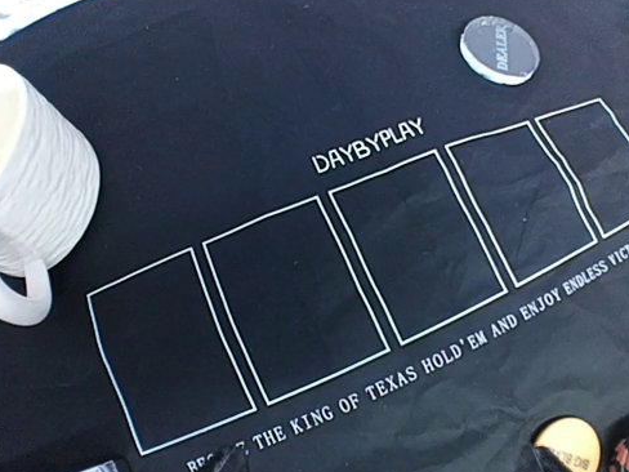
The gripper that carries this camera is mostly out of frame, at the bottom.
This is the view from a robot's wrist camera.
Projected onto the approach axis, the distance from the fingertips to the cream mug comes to 3.9 in.
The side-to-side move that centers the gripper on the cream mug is 6.5 in left.
